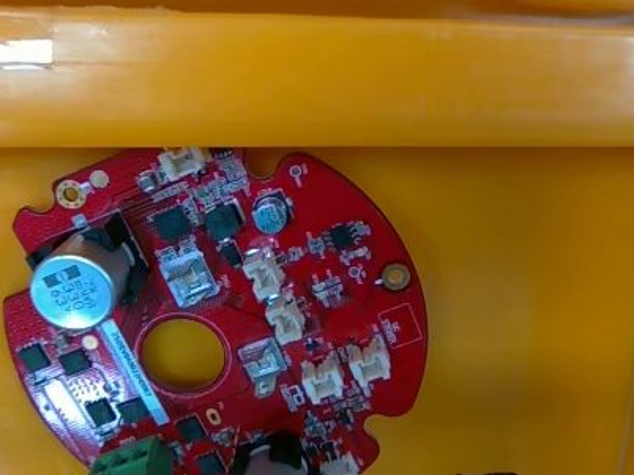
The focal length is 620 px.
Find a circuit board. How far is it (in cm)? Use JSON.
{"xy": [314, 310], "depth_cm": 13.5}
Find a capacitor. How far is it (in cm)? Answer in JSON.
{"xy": [78, 281], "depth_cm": 11.4}
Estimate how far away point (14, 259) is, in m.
0.13
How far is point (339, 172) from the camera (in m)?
0.13
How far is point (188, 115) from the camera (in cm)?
7.0
